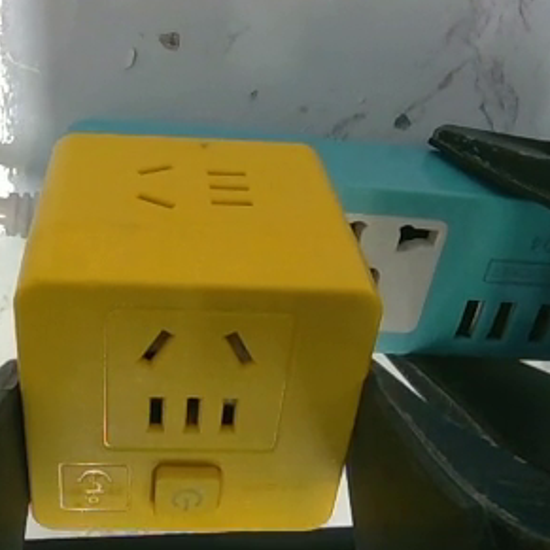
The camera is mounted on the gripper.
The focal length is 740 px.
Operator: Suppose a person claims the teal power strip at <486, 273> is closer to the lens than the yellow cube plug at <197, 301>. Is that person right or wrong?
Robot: wrong
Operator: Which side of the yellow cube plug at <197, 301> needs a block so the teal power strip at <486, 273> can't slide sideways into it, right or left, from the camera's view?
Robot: right
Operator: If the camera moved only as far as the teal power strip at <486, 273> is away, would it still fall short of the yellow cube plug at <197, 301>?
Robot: no
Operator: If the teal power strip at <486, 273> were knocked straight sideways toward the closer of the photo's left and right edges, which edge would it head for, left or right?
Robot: right
